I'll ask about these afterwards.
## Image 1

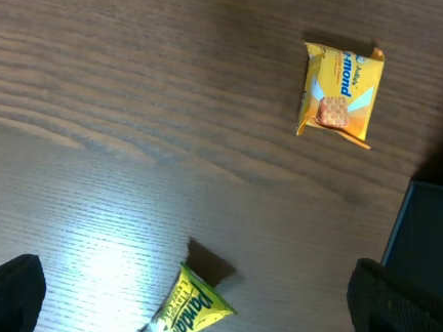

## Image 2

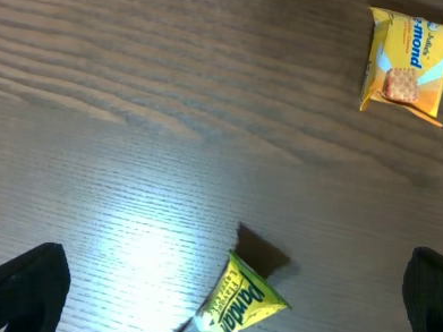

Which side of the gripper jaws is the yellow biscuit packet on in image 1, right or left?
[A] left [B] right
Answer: [B]
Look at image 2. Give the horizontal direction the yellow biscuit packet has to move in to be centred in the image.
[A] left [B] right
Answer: [A]
